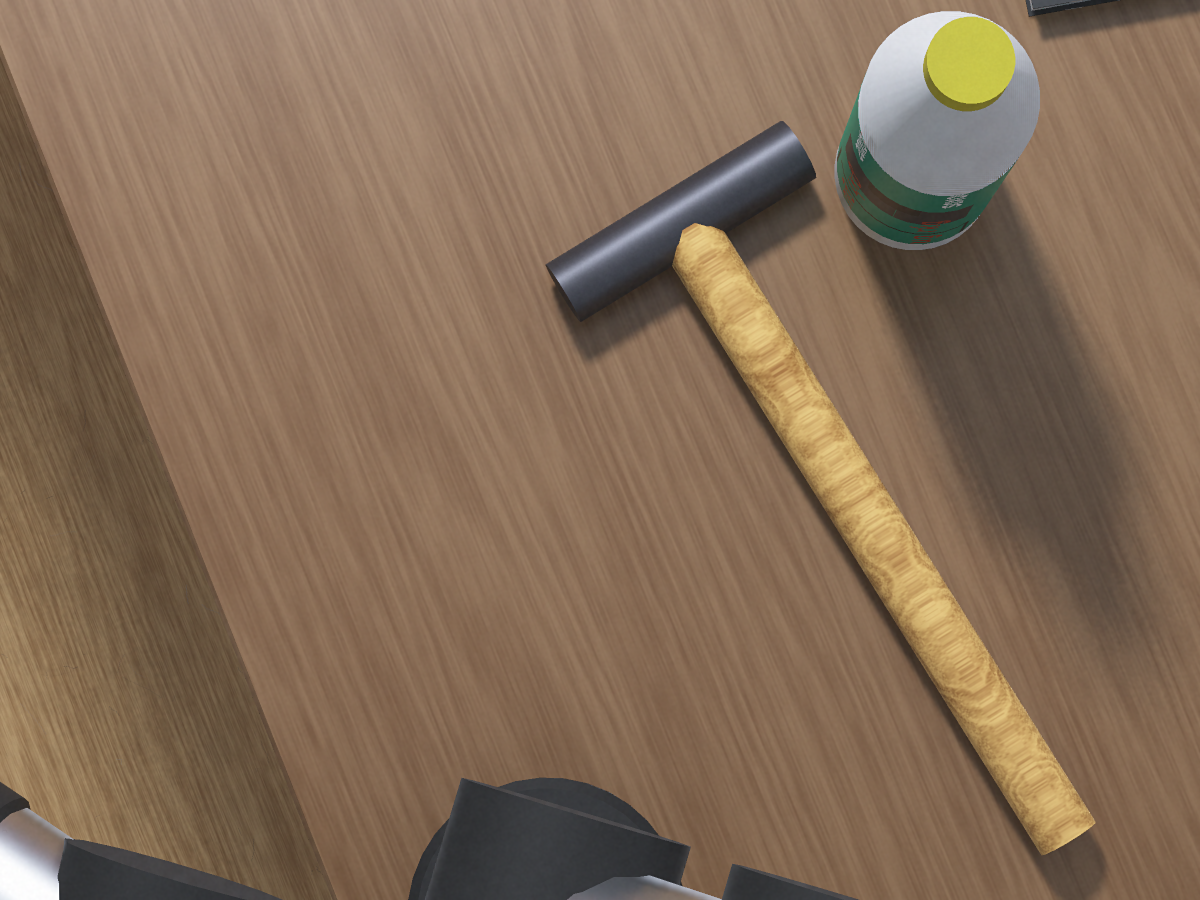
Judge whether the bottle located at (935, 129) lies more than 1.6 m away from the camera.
Nope

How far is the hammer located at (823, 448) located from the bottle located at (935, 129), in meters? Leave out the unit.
0.18

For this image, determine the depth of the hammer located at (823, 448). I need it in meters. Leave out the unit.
1.24

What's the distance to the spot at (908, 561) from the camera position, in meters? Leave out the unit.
1.24

